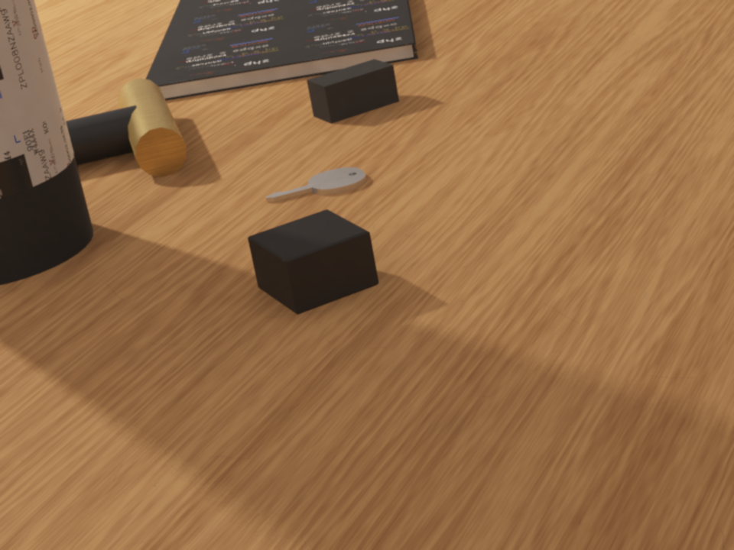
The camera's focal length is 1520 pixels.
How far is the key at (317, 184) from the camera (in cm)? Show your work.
Actual size ~ 4.6 cm
Edges: (272, 194), (365, 175)
Size in pixels = sqrt((365 - 272)**2 + (194 - 175)**2) = 95 px
Depth = focal length * actual size / size in pixels = 1520 * 4.6 / 95 = 73.6 cm
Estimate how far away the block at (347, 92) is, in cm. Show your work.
Actual size ~ 4.8 cm
Edges: (311, 104), (394, 78)
Size in pixels = sqrt((394 - 311)**2 + (104 - 78)**2) = 87 px
Depth = focal length * actual size / size in pixels = 1520 * 4.8 / 87 = 83.9 cm
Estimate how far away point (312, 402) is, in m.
0.535
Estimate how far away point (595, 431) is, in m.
0.485
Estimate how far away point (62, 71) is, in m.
1.045
